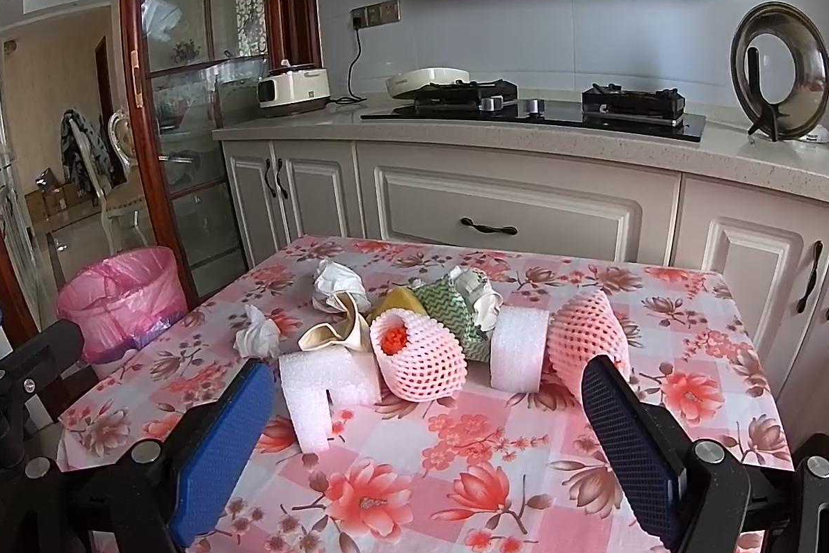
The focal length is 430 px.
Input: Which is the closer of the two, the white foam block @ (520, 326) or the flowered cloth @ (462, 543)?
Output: the flowered cloth
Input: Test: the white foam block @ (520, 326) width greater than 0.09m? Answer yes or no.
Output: no
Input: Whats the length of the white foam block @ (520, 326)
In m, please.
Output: 0.087m
